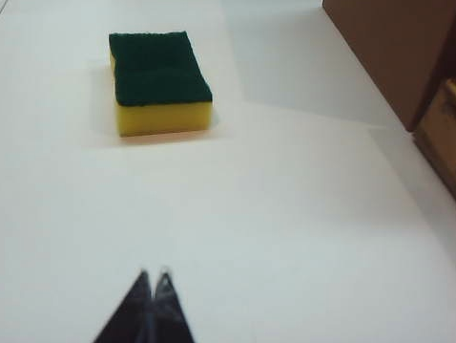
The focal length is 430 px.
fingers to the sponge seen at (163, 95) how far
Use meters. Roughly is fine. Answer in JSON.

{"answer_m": 0.22}

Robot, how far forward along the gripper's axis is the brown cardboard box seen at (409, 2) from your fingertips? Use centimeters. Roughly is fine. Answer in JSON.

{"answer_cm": 27}

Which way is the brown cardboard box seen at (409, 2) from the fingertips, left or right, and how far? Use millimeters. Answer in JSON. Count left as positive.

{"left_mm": -171}

